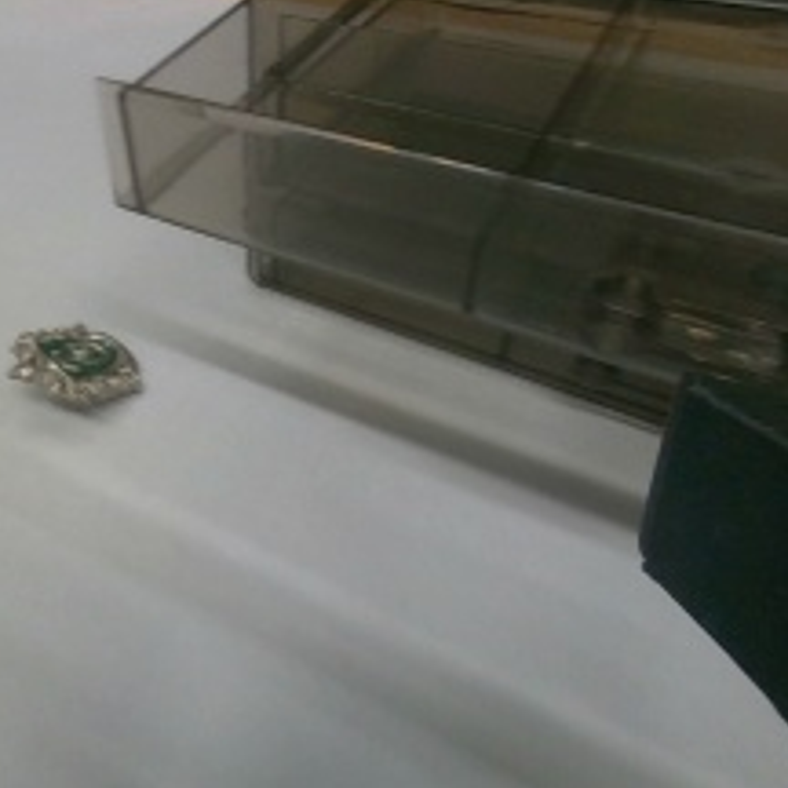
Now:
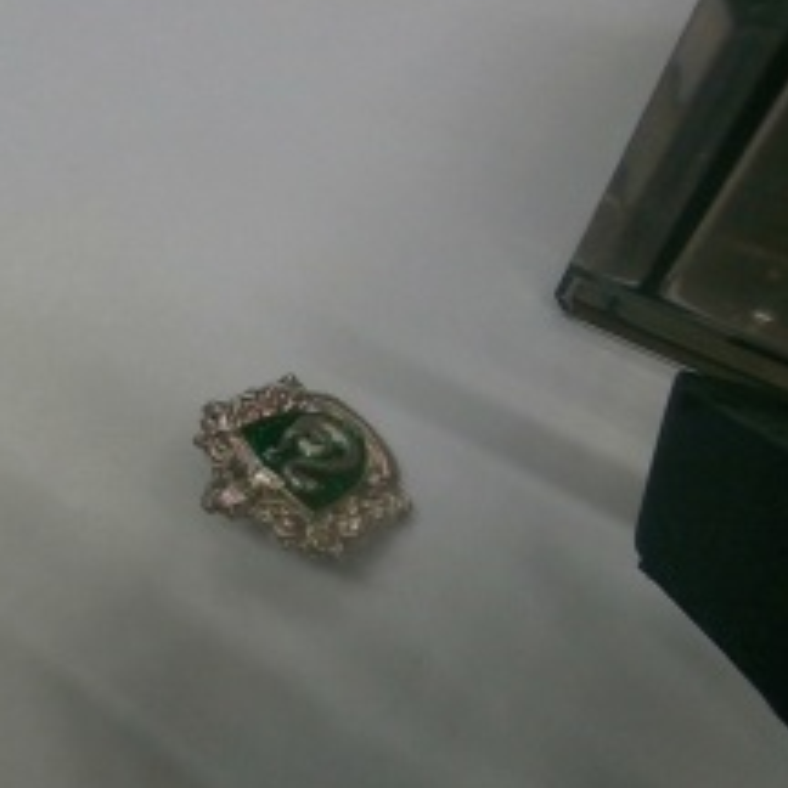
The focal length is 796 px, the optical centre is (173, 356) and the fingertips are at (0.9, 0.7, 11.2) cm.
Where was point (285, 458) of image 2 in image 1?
[63, 356]
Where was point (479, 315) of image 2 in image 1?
[203, 288]
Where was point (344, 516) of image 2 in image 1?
[92, 383]
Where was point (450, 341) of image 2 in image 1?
[182, 302]
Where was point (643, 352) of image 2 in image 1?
[300, 302]
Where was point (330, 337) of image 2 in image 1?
[109, 303]
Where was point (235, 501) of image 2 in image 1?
[27, 374]
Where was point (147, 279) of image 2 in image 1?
[0, 277]
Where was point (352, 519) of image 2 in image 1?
[96, 384]
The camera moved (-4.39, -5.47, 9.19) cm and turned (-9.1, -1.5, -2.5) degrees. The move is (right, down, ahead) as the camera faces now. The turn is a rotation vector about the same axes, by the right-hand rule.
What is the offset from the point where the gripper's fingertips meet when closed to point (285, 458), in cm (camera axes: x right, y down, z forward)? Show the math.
Match in image 1: (63, 356)
Lens distortion: small
With the camera's turn undone = (63, 356) rotated by (9.1, 1.5, 2.5) degrees = (86, 224)
Parallax in y = 224 - 458 = -234 px
Pixels from centre = 224 - 356 = -132 px
Depth = (focal length * move down - pixels from centre * move ahead) / parallax = (796 * (-5.47) - (-132) * 9.19) / (-234) = (-4354.12 - (-1213.08)) / (-234) = -3141.04 / (-234) = 13.4 cm
Right of the camera = (x - centre x) * depth / focal length = (285 - 173) * 13.4 / 796 = 1.9 cm
Down from the camera = (y - centre y) * depth / focal length = (458 - 356) * 13.4 / 796 = 1.7 cm
From the fingertips = (right, down, depth) - fingertips = (1.9, 1.7, 13.4) - (0.9, 0.7, 11.2) = (1.0, 1.0, 2.2) cm
Is that point where the fingertips would close? no
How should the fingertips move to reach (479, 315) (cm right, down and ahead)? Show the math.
Match in image 1: (203, 288)
Lens distortion: small
With the camera's turn undone = (203, 288) rotated by (9.1, 1.5, 2.5) degrees = (231, 160)
Parallax in x = 231 - 479 = -248 px
Pixels from centre = 231 - 173 = 58 px
Depth = (focal length * move right - pixels from centre * move ahead) / parallax = (796 * (-4.39) - 58 * 9.19) / (-248) = (-3494.44 - 533.02) / (-248) = -4027.46 / (-248) = 16.2 cm
Right of the camera = (x - centre x) * depth / focal length = (479 - 173) * 16.2 / 796 = 6.2 cm
Down from the camera = (y - centre y) * depth / focal length = (315 - 356) * 16.2 / 796 = -0.8 cm
From the fingertips = (right, down, depth) - fingertips = (6.2, -0.8, 16.2) - (0.9, 0.7, 11.2) = (5.3, -1.5, 5.0) cm
Is that point where the fingertips would close? no
